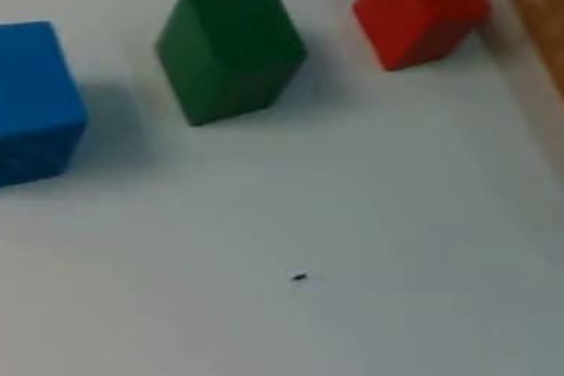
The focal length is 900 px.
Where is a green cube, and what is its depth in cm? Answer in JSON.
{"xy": [232, 49], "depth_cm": 42.9}
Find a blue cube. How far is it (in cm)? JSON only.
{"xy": [3, 107], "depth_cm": 36.6}
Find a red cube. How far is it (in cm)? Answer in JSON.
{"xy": [424, 2], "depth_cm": 50.2}
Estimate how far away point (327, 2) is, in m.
0.543
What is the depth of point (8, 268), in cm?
38.5
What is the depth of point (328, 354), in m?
0.430
